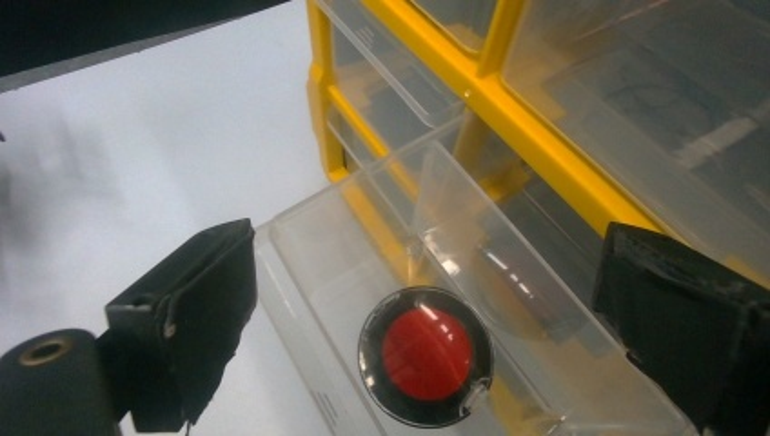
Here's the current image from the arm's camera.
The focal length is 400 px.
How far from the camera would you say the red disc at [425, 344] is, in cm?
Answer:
17.9
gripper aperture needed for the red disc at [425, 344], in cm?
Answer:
4.0
